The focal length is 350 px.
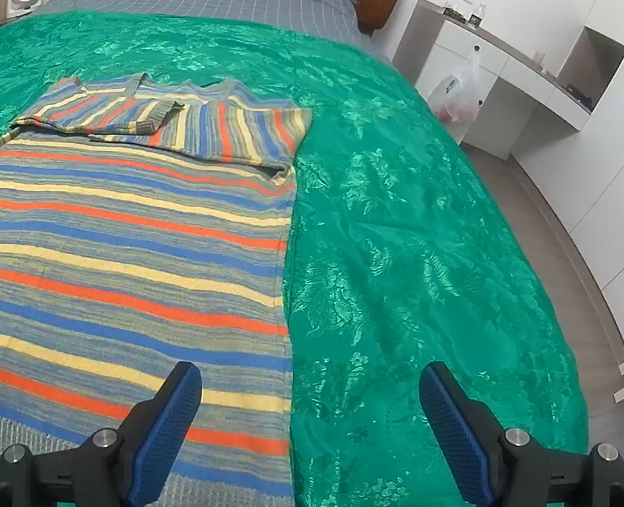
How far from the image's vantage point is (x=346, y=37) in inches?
43.06

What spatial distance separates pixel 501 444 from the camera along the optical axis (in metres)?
0.065

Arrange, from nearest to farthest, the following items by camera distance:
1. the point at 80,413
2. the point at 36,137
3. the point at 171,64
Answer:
1. the point at 80,413
2. the point at 36,137
3. the point at 171,64

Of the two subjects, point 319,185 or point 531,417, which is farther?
point 319,185

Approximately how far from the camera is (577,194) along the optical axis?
1.455 meters

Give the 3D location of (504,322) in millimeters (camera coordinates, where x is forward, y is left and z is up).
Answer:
(292, -186, -64)

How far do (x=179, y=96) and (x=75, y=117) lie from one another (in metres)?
0.148

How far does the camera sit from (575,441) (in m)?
0.217

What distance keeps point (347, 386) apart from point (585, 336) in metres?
1.434

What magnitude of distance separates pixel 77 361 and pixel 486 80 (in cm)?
180.4

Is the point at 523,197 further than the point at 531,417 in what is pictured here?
Yes

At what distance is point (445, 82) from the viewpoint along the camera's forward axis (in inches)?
53.39

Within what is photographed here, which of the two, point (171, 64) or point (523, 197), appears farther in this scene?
point (523, 197)

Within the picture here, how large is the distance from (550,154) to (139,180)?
2.212m

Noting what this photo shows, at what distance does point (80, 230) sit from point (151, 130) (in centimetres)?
15.6

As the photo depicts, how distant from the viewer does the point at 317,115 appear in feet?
1.623

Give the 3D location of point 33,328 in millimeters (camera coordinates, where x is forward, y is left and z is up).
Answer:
(176, 190, -48)

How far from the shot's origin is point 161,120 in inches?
13.69

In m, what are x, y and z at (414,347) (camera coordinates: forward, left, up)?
(0.254, -0.080, -0.073)

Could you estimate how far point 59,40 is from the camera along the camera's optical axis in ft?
1.859

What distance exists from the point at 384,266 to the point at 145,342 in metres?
0.209

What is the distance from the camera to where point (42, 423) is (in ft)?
0.469

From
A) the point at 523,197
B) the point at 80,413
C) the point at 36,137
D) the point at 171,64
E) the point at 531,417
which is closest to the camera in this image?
the point at 80,413
